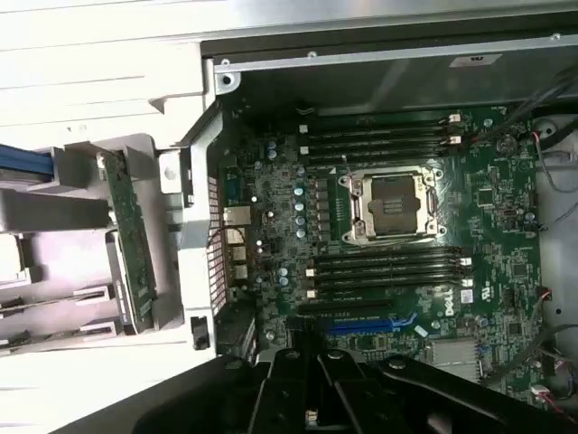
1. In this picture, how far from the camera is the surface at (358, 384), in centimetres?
9.0
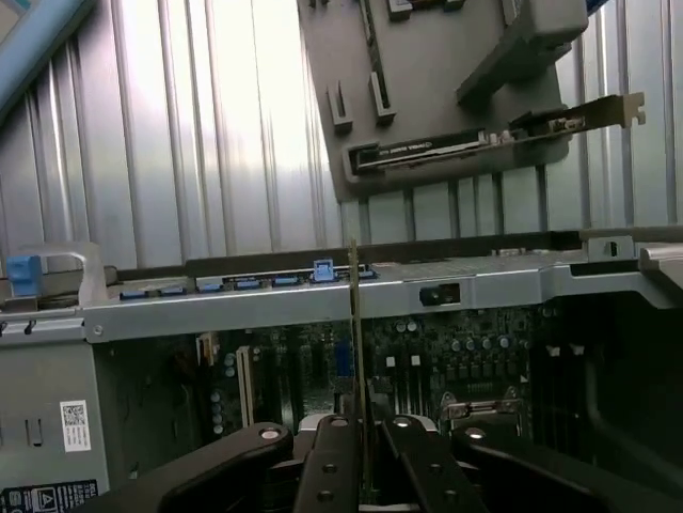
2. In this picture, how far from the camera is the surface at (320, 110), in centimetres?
35.8
